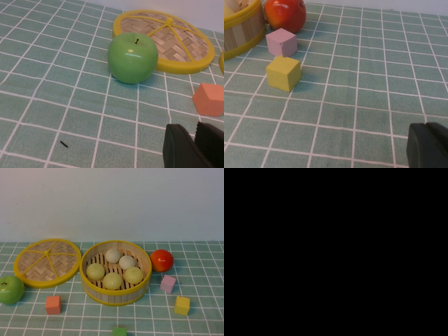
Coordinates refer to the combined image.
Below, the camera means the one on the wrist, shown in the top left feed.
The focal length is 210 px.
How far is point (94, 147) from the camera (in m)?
0.25
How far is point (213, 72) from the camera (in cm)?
41.6
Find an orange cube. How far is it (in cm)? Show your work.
Position in the image: (210, 99)
Endpoints: (209, 115), (213, 84)
Apparent size = sqrt((213 - 209)^2 + (115 - 84)^2) = 31 px
True size: about 4.9 cm
Depth = focal length * true size / apparent size = 210 * 4.9 / 31 = 33.2 cm
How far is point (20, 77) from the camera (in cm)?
30.0
